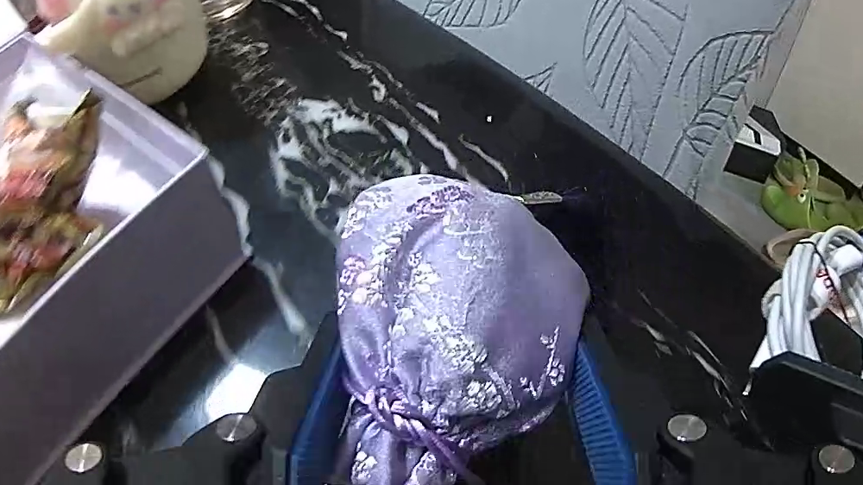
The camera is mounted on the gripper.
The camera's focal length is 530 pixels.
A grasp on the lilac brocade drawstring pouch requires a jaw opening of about 47 millimeters.
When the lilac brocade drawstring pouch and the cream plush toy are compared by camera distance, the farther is the cream plush toy.
